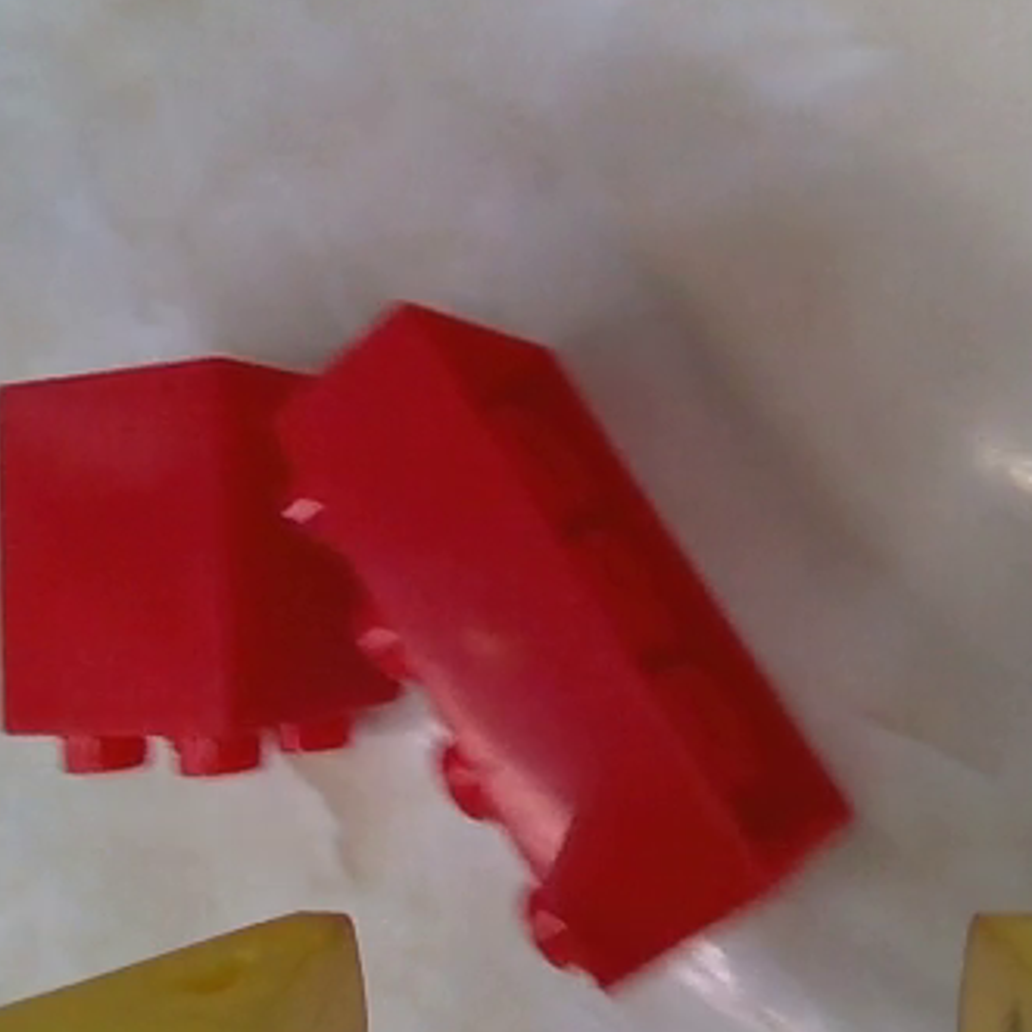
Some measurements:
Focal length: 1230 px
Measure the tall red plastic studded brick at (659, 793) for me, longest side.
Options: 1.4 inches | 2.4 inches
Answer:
2.4 inches
